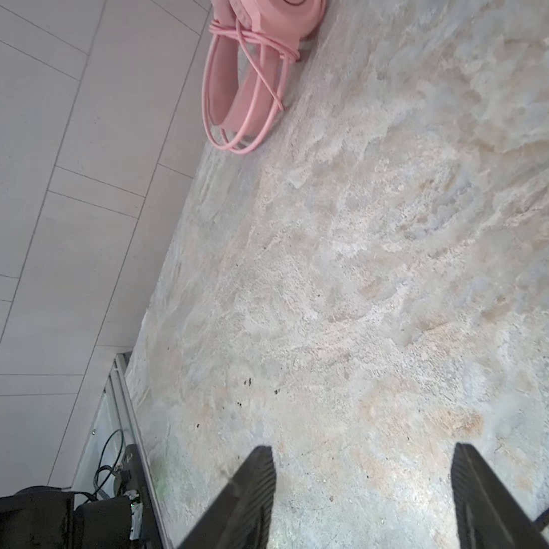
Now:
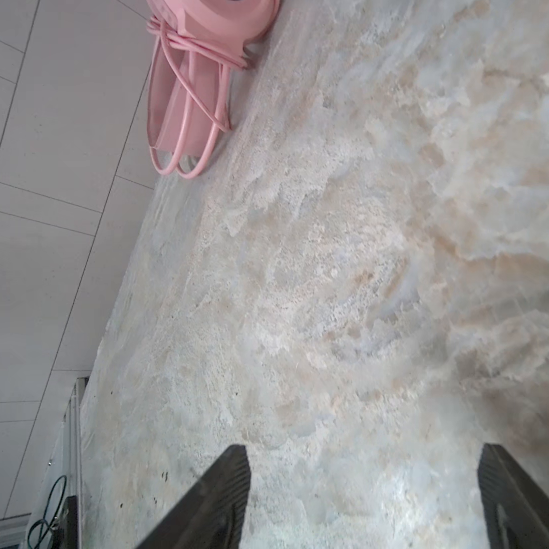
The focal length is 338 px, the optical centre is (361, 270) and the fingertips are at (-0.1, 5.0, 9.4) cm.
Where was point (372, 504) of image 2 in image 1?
[448, 314]
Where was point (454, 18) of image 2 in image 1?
[480, 10]
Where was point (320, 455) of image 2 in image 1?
[402, 304]
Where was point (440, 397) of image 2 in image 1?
[491, 236]
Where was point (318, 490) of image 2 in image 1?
[404, 325]
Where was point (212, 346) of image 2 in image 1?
[287, 272]
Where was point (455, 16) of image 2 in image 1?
[481, 9]
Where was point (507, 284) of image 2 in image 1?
[530, 159]
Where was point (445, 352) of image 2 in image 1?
[492, 209]
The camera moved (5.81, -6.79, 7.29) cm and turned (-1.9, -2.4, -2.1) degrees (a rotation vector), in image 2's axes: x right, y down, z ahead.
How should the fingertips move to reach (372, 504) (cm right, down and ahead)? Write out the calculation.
Match in image 1: (448, 314)
Lens distortion: small
With the camera's turn undone = (448, 314) rotated by (1.9, 2.4, 2.1) degrees = (461, 307)
Disparity in y = 307 - 504 = -197 px
Pixels from centre = 307 - 270 = 37 px
Depth = (focal length * move down - pixels from centre * move ahead) / disparity = (338 * (-6.79) - 37 * 7.29) / (-197) = (-2295.02 - 269.73) / (-197) = -2564.75 / (-197) = 13.0 cm
Right of the camera ≈ 0.5 cm
Down from the camera ≈ 8.4 cm
From the fingertips = (right, down, depth) - fingertips = (0.5, 8.4, 13.0) - (-0.1, 5.0, 9.4) = (0.6, 3.4, 3.6) cm
Between the fingers? no
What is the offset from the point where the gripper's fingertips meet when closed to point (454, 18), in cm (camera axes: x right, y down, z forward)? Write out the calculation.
Match in image 1: (480, 10)
Lens distortion: small
With the camera's turn undone = (480, 10) rotated by (1.9, 2.4, 2.1) degrees = (510, -8)
Disparity in x = 510 - 454 = 56 px
Pixels from centre = 510 - 361 = 149 px
Depth = (focal length * move right - pixels from centre * move ahead) / disparity = (338 * 5.81 - 149 * 7.29) / 56 = (1963.78 - 1086.21) / 56 = 877.57 / 56 = 15.7 cm
Right of the camera ≈ 4.4 cm
Down from the camera ≈ -11.0 cm
From the fingertips = (right, down, depth) - fingertips = (4.4, -11.0, 15.7) - (-0.1, 5.0, 9.4) = (4.5, -16.0, 6.3) cm
Between the fingers? no
